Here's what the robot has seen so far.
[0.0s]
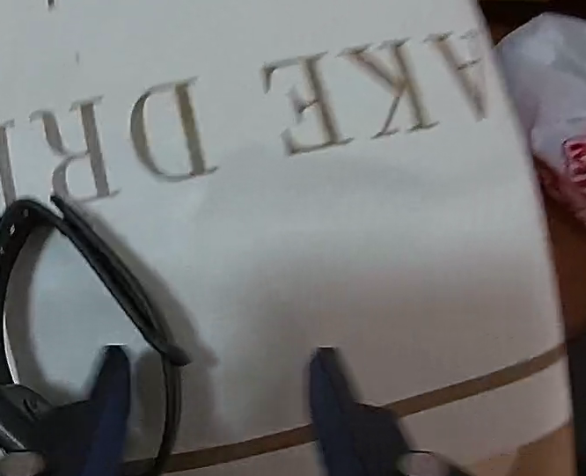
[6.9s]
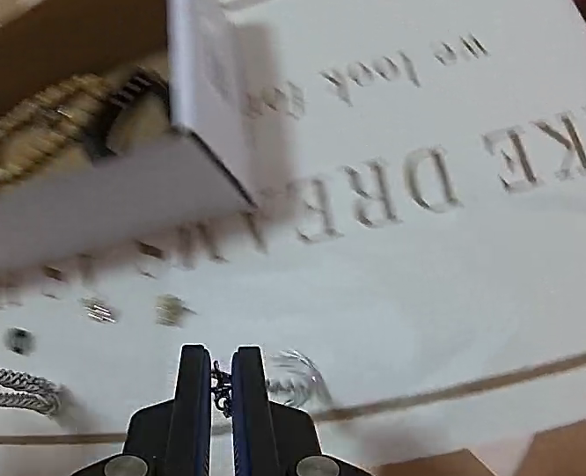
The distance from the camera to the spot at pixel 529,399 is 7.4 inches.
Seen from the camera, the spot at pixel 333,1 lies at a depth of 10.9 inches.
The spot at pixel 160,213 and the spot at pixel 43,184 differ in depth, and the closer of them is the spot at pixel 43,184.
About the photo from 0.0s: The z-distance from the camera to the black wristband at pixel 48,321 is 5.3 inches.
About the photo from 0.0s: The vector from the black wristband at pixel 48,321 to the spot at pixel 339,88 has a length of 4.1 inches.
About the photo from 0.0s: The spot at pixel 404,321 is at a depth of 5.8 inches.
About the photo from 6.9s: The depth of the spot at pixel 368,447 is 7.9 inches.
